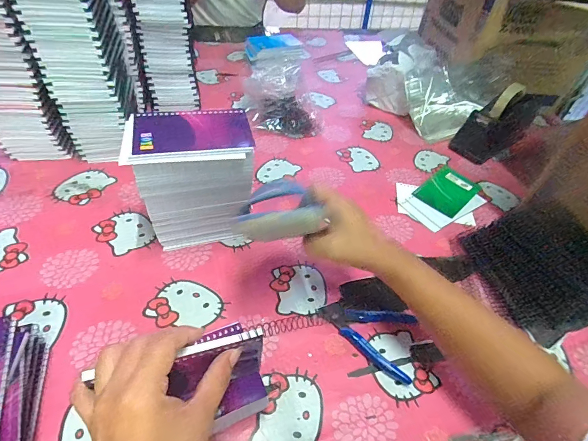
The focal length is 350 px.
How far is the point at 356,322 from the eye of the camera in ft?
1.460

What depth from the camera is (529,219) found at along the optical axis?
1.734 ft

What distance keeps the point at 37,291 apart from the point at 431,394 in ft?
1.576

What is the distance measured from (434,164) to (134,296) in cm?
59.4

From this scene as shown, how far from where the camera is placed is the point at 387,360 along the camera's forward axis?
1.316 feet

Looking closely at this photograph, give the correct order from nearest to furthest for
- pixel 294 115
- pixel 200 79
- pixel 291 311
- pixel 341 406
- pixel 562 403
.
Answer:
pixel 562 403, pixel 341 406, pixel 291 311, pixel 294 115, pixel 200 79

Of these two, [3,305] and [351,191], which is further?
[351,191]

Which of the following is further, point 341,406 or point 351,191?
point 351,191

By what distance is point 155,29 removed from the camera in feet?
2.137

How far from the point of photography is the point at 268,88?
67.5 centimetres

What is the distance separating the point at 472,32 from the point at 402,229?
53.2 cm

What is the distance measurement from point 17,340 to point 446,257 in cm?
53.9

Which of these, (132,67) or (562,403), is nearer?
(562,403)

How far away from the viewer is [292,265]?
501mm

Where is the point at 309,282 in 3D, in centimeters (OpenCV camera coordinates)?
(2.1, 8.4, 48.3)

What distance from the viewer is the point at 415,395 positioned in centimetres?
39.0

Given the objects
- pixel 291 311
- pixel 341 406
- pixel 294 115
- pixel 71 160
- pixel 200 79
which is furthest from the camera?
pixel 200 79

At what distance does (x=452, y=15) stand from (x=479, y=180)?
427 millimetres

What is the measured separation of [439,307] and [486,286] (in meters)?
0.181

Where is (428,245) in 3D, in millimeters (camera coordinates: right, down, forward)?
(214, 40, 561)

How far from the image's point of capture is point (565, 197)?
57.9 cm

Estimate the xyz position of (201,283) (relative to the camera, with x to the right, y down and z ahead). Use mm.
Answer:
(-121, 83, 464)

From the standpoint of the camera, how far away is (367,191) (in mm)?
631
